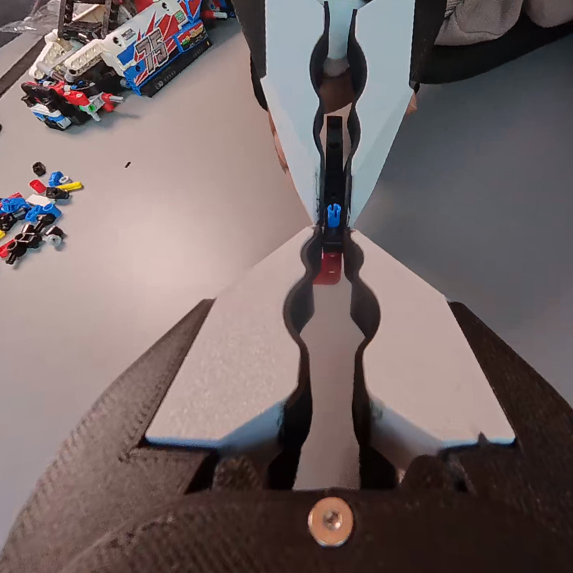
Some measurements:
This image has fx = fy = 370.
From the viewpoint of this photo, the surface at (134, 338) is 21.5 cm away.
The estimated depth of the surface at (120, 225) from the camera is 26.9 cm.
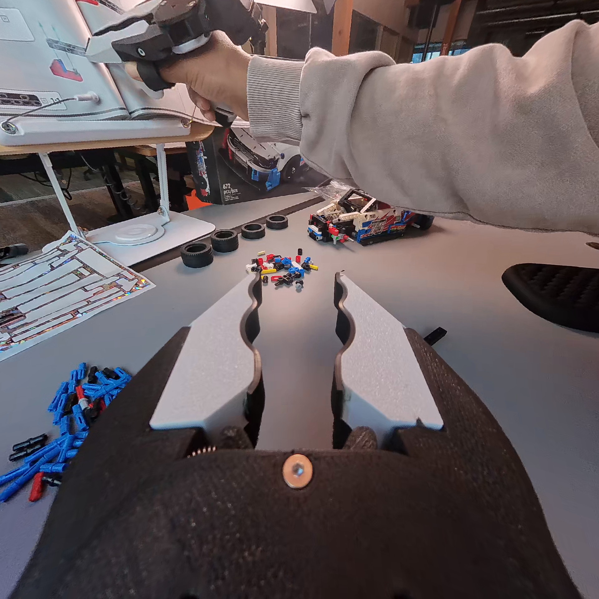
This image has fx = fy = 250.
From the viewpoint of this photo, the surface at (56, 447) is 16.8 cm away.
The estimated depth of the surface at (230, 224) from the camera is 49.5 cm.
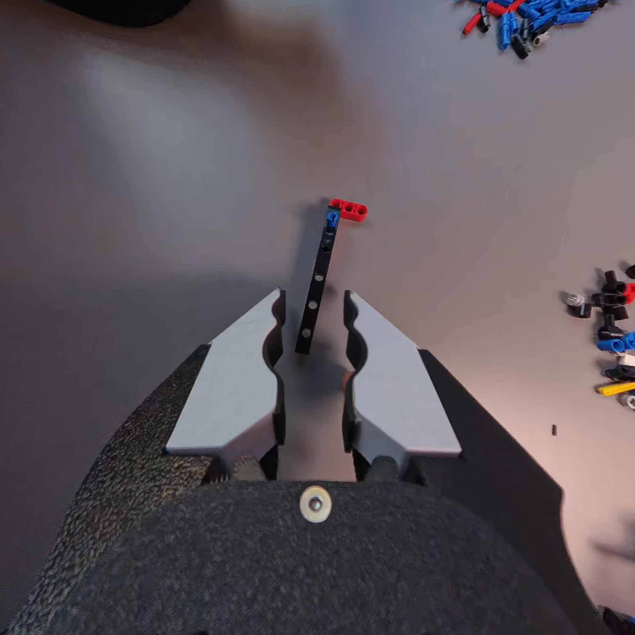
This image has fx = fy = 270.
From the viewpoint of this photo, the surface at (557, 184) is 17.6 cm away.
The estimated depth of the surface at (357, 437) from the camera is 7.4 cm.
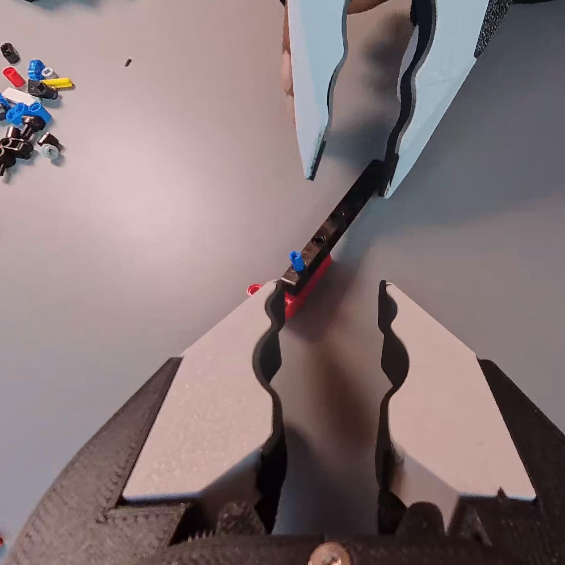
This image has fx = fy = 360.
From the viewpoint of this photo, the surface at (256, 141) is 21.9 cm away.
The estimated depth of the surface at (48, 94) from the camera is 25.6 cm.
